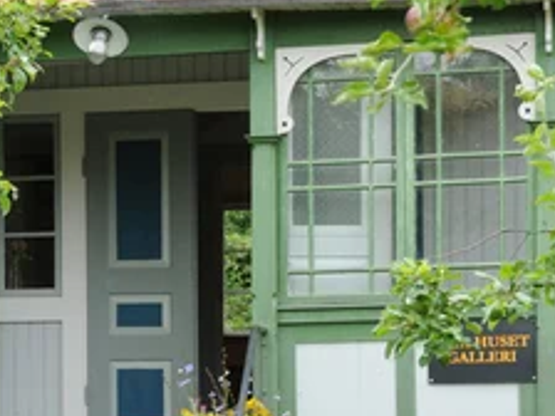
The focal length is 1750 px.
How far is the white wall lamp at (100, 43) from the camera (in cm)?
993.8
